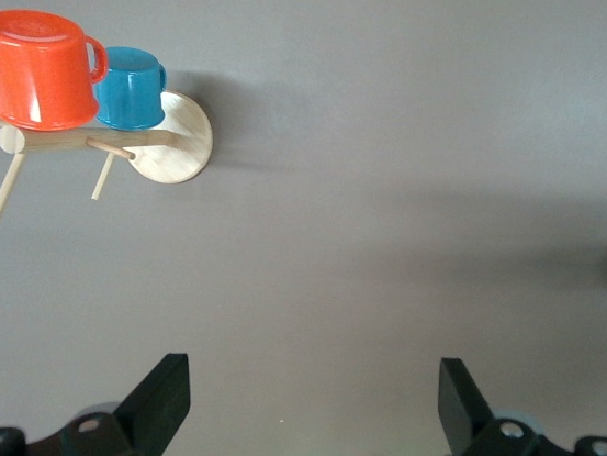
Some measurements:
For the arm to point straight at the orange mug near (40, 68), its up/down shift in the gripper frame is 16 centimeters up.
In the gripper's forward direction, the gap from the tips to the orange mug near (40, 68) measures 17 centimeters.
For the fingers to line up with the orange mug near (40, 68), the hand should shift 22 centimeters to the left.
